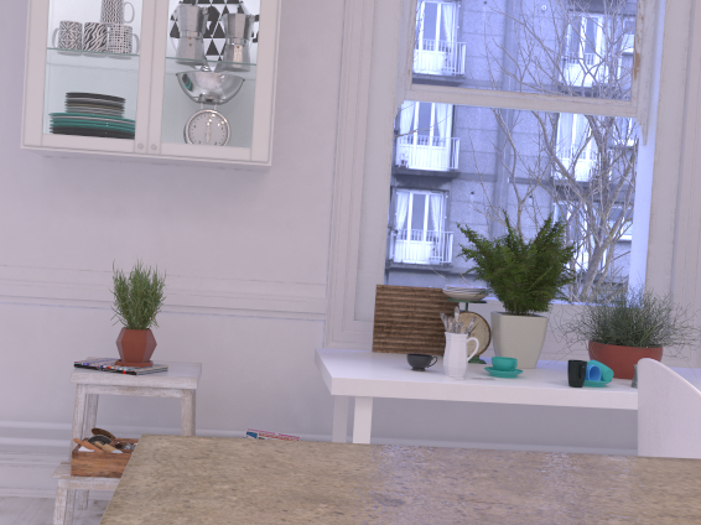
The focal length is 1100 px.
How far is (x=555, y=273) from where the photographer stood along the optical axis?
141 inches

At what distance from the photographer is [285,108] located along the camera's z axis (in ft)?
13.4

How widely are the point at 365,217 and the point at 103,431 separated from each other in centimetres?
129

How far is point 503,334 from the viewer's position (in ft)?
11.8

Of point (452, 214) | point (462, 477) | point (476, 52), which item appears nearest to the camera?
point (462, 477)

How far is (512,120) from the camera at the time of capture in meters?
7.55

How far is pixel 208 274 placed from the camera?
4.06 m

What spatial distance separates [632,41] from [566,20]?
0.28m

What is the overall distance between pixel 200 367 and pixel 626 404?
56.7 inches

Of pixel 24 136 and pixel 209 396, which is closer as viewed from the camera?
pixel 24 136

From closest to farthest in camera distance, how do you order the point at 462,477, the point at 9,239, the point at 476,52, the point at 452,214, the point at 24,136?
the point at 462,477, the point at 24,136, the point at 9,239, the point at 476,52, the point at 452,214

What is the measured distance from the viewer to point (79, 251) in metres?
4.02

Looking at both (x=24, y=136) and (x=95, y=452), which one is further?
(x=24, y=136)

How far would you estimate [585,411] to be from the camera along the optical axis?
422cm

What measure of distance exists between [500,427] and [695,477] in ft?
10.8

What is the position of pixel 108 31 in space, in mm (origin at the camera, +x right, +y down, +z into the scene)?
(-795, -758, 3610)

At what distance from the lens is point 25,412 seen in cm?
402

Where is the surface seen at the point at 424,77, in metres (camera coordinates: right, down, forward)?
(0.29, -0.72, 4.27)

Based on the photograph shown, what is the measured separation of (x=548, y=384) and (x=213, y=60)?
59.7 inches

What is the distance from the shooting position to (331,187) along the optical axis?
410cm

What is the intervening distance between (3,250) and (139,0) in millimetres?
1063

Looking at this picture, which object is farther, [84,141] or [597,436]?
[597,436]

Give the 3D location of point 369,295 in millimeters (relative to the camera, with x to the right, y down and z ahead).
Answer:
(73, 125, 4162)
